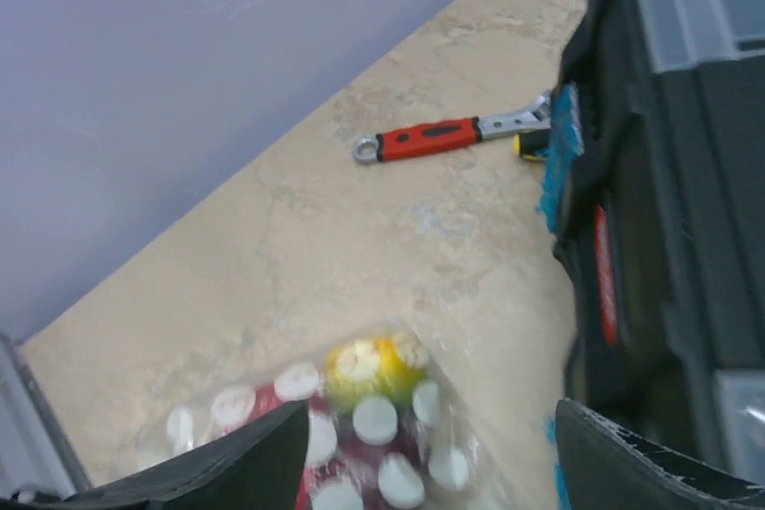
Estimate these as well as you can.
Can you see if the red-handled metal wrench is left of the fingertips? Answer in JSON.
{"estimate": true}
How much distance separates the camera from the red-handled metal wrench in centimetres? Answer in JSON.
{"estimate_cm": 51.2}
